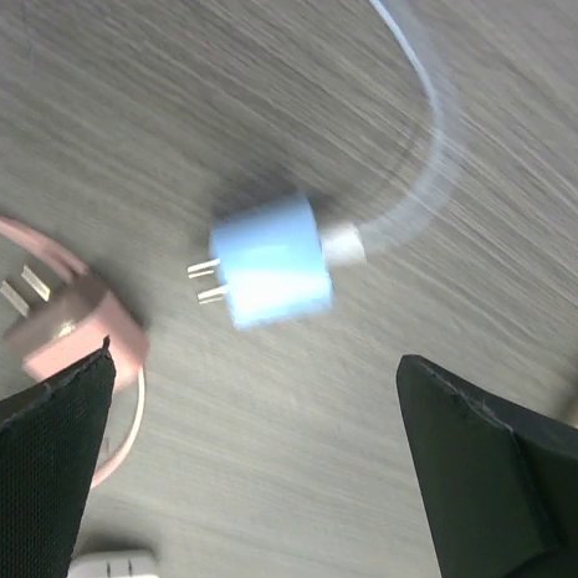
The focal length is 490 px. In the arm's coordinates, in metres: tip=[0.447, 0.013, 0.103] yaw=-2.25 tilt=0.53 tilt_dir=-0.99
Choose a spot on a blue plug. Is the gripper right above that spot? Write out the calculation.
Blue plug: at (270, 261)
Spot straight below the gripper: (239, 302)
Error right in the picture ≈ 0.013 m
Error up in the picture ≈ 0.016 m
Picture right, in the arm's axes = (cos(yaw), sin(yaw)) = (cos(-2.25), sin(-2.25)) = (-0.628, -0.778)
Picture up, in the arm's axes = (-sin(yaw), cos(yaw)) = (0.778, -0.628)
Move = error right · picture right + error up · picture up = 0.013 · (-0.628, -0.778) + 0.016 · (0.778, -0.628) = (0.004, -0.020) m
Target = tip + move = (0.447, 0.013) + (0.004, -0.020) = (0.451, -0.007) m
Distance to move = √(0.004² + (-0.020)²) = 0.02040 m
Lined up (within 0.02 m)? 0.02040 ≥ 0.02, so no
